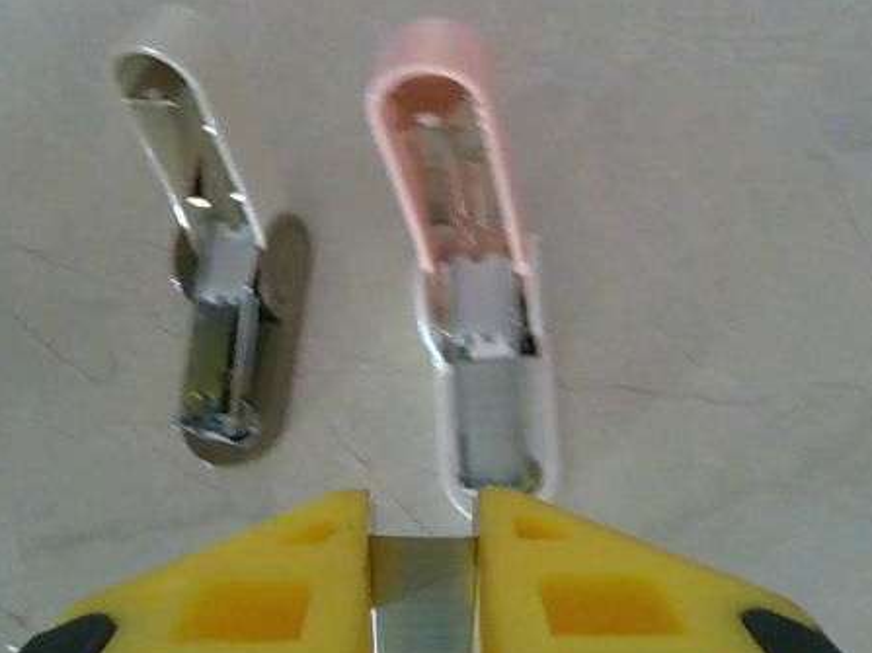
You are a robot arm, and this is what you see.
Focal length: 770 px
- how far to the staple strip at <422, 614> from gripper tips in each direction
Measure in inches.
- 0.0 in to the right, then 0.4 in down, then 0.1 in back
